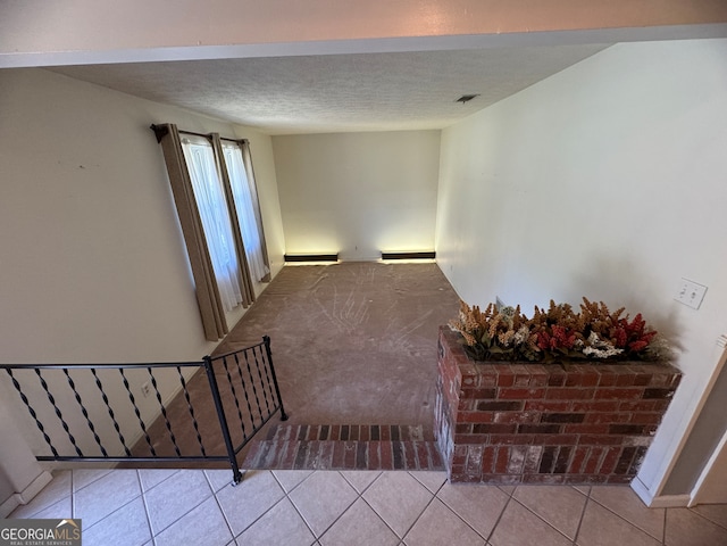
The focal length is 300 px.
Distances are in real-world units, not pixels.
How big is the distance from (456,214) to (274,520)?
4.57 metres

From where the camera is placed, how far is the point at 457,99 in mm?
3012

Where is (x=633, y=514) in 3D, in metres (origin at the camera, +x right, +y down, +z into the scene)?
(1.23, 1.10, 1.34)

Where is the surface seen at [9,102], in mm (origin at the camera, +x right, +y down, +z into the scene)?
(-1875, -900, 1563)

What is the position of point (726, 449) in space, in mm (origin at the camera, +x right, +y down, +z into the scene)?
(1558, 758, 1267)

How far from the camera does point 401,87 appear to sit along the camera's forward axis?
7.97ft

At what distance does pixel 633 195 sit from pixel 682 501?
146cm

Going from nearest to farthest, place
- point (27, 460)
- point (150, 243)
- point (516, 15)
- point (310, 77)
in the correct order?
point (516, 15)
point (27, 460)
point (310, 77)
point (150, 243)

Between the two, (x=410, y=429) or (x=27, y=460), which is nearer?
(x=27, y=460)

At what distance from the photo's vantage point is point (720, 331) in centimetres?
109

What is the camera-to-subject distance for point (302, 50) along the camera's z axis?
0.86 meters

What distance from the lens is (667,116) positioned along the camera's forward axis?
4.40 feet

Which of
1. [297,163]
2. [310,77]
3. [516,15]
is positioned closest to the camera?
[516,15]

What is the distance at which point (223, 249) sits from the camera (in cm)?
372

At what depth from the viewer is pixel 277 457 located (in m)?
1.86

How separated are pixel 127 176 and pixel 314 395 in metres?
2.48

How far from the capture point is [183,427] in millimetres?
2576

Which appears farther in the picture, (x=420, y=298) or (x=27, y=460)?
(x=420, y=298)

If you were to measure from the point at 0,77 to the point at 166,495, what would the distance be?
2346 millimetres

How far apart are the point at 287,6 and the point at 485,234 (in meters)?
3.30

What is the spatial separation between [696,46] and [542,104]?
49.9 inches

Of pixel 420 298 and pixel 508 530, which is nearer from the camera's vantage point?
pixel 508 530

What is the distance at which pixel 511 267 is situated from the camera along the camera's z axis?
115 inches
